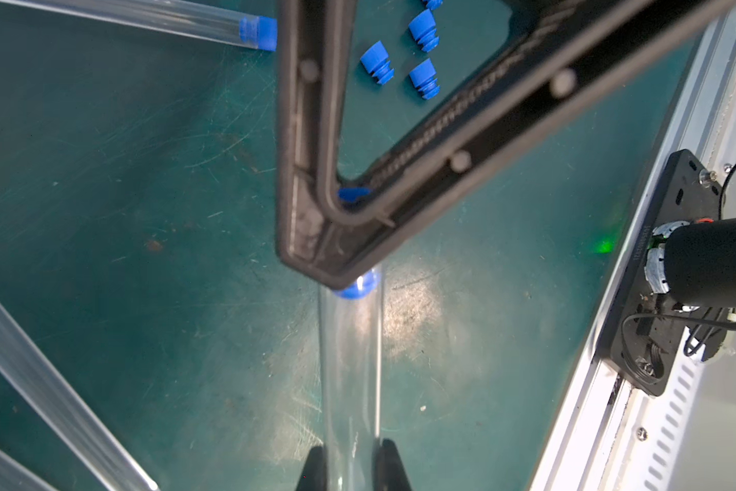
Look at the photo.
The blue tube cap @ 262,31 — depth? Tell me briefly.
From the lens, the blue tube cap @ 262,31 is about 19.6 centimeters away.
